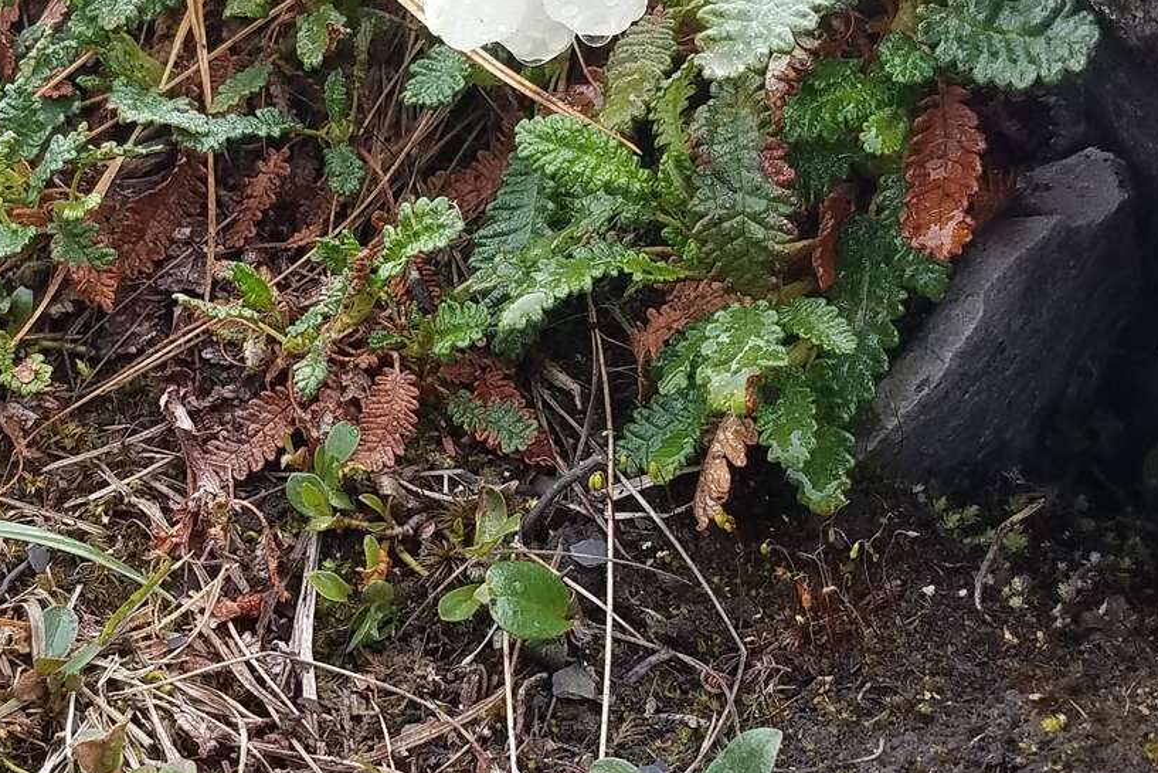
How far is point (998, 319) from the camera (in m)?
0.254
